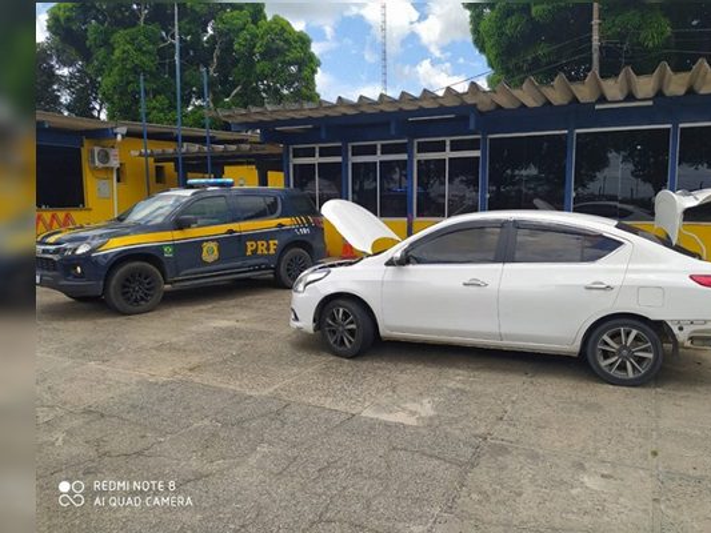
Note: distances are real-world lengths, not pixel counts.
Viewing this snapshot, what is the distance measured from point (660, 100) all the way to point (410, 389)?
712 centimetres

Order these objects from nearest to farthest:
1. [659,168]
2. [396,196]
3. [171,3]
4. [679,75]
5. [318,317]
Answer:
[171,3] < [318,317] < [679,75] < [659,168] < [396,196]

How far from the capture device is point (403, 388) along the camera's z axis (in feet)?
14.9

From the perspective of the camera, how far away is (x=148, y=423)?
3939 mm

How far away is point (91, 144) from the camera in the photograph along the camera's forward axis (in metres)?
15.5

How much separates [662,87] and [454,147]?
153 inches

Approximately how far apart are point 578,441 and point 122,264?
20.5ft

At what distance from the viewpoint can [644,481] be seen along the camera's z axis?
297cm

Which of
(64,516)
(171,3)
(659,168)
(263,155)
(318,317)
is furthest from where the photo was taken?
(263,155)

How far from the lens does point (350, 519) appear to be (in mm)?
2694

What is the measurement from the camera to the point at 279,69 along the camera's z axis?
72.8ft

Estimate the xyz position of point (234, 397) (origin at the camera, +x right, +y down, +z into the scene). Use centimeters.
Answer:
(-98, 106, 441)

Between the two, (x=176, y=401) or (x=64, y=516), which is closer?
(x=64, y=516)

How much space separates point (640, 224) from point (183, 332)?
7371 mm

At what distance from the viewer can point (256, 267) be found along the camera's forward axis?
887 centimetres

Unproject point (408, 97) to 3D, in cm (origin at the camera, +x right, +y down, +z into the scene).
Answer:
(94, -295, 936)

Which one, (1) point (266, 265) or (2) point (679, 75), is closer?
(2) point (679, 75)

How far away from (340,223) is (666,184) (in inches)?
234

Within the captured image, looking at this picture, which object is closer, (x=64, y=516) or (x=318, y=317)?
(x=64, y=516)

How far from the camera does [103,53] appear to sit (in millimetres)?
21411

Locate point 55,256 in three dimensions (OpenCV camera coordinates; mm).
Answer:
(-3857, -130, 7128)

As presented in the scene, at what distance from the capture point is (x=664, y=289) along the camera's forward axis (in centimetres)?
423

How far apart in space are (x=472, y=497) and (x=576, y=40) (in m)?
15.8
